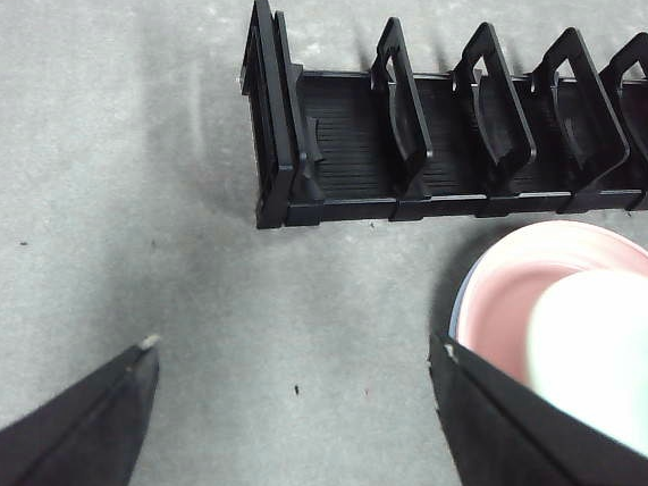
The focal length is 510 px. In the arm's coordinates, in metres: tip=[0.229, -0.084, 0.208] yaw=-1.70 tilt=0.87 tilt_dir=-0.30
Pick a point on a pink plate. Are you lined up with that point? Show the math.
Pink plate: at (540, 253)
Spot straight below the gripper: (232, 438)
Error right in the image ≈ 0.204 m
Error up in the image ≈ 0.117 m
Image right, in the arm's axes = (cos(yaw), sin(yaw)) = (cos(-1.70), sin(-1.70)) = (-0.129, -0.992)
Image up, in the arm's axes = (-sin(yaw), cos(yaw)) = (0.992, -0.129)
Move = error right × image right + error up × image up = 0.204 × (-0.129, -0.992) + 0.117 × (0.992, -0.129) = (0.090, -0.217) m
Target = tip + move = (0.229, -0.084) + (0.090, -0.217) = (0.319, -0.301) m
Length of the move = √(0.090² + (-0.217)²) = 0.235 m
Lined up (within 0.02 m)? 0.235 ≥ 0.02, so no
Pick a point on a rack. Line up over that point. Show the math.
Rack: at (386, 141)
Spot straight below the gripper: (232, 438)
Error right in the image ≈ 0.099 m
Error up in the image ≈ 0.197 m
Image right, in the arm's axes = (cos(yaw), sin(yaw)) = (cos(-1.70), sin(-1.70)) = (-0.129, -0.992)
Image up, in the arm's axes = (-sin(yaw), cos(yaw)) = (0.992, -0.129)
Move = error right × image right + error up × image up = 0.099 × (-0.129, -0.992) + 0.197 × (0.992, -0.129) = (0.183, -0.124) m
Target = tip + move = (0.229, -0.084) + (0.183, -0.124) = (0.412, -0.208) m
Length of the move = √(0.183² + (-0.124)²) = 0.221 m
Lined up before moving (within 0.02 m)? 0.221 ≥ 0.02, so no
